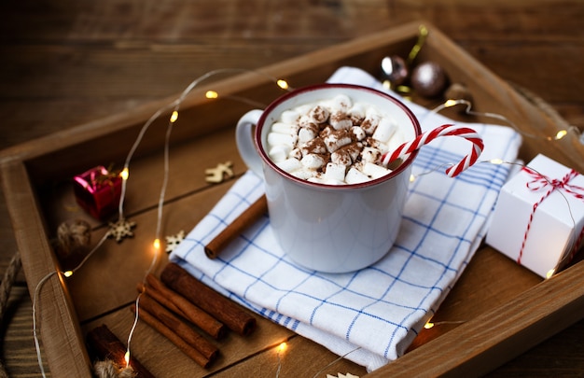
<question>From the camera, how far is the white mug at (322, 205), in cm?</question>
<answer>Around 52.7 centimeters.</answer>
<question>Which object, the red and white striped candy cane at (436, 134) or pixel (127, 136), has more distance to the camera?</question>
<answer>Pixel (127, 136) sits farther back.</answer>
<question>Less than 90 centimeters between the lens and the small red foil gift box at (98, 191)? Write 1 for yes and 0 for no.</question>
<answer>1</answer>
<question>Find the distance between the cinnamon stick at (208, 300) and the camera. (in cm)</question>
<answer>That's 56.2 centimeters.</answer>
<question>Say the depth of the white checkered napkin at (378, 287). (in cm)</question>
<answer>56.4 centimeters, roughly.</answer>
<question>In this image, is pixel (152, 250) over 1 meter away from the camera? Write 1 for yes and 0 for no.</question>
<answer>0</answer>
